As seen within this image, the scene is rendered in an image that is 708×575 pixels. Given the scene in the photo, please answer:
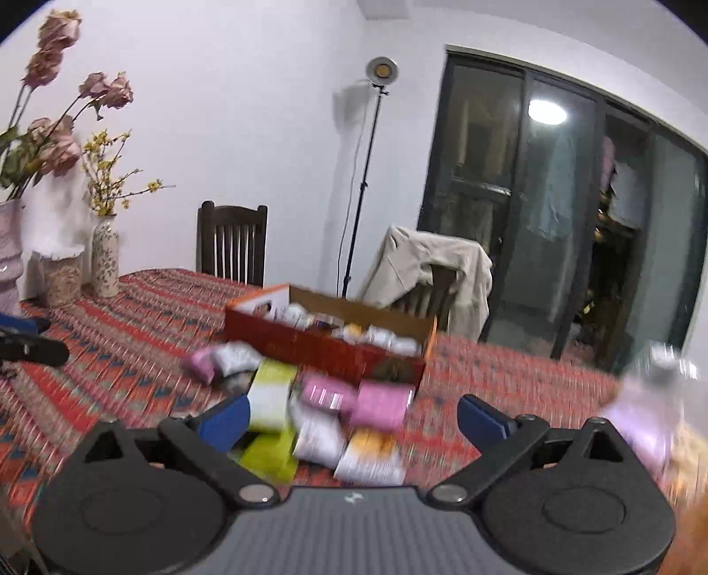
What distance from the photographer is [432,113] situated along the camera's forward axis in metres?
1.732

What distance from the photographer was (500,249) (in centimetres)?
191.2

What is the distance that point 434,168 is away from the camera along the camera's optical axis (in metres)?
1.869

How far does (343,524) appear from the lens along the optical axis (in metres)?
0.048

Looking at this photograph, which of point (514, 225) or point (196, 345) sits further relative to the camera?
point (514, 225)

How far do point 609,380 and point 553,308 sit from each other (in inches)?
69.33

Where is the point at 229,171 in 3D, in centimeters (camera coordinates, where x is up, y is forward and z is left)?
(54.7, 106.7, 46.1)

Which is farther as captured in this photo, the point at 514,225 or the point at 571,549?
the point at 514,225

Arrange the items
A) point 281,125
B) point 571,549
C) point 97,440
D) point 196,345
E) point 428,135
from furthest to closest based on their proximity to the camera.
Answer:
point 428,135, point 281,125, point 196,345, point 97,440, point 571,549

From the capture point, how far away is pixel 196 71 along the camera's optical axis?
721mm

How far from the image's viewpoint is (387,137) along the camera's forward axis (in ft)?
5.932

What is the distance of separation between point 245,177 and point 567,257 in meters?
2.211

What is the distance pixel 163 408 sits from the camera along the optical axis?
32.2cm

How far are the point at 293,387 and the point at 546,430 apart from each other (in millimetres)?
323

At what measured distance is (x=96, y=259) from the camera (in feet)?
1.805

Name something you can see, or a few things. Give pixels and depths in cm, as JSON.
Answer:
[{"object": "beige jacket", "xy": [404, 261], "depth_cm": 136.5}, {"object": "light stand", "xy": [364, 182], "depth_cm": 172.8}]

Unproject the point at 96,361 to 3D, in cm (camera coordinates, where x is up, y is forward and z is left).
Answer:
(-6.0, 36.2, 37.0)

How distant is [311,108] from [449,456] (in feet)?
5.620
